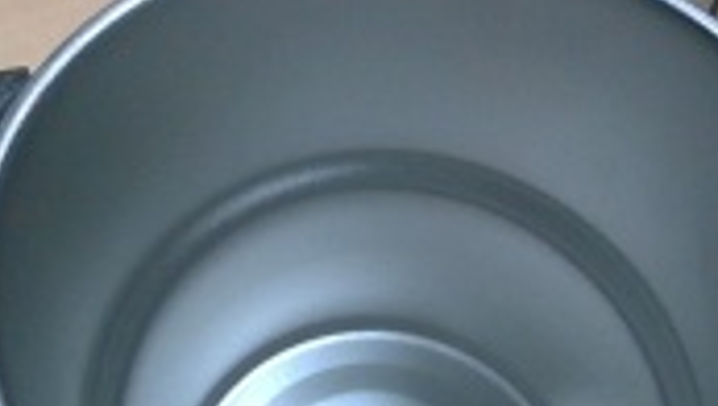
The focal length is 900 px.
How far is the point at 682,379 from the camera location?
9.6cm

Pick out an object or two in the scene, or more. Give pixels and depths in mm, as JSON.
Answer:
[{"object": "cup", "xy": [433, 283], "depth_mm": 117}]

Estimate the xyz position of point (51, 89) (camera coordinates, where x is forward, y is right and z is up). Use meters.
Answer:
(0.077, -0.027, 0.010)

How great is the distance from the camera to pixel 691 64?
8.5 centimetres

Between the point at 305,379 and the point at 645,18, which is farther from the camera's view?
the point at 305,379

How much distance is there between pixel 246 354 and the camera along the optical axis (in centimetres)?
11.6

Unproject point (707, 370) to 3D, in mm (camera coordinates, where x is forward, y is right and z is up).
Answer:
(92, 34, -16)

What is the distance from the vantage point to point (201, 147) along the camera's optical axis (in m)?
0.095

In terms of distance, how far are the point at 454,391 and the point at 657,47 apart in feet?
0.176

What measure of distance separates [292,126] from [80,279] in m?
0.028

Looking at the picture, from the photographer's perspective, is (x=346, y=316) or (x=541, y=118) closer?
(x=541, y=118)

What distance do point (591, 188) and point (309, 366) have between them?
0.044 m

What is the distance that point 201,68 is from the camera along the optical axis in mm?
90

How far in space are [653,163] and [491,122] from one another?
18mm

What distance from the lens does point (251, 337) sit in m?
0.115

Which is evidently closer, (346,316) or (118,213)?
(118,213)

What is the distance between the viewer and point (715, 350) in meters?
0.091

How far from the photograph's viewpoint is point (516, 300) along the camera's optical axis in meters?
0.113
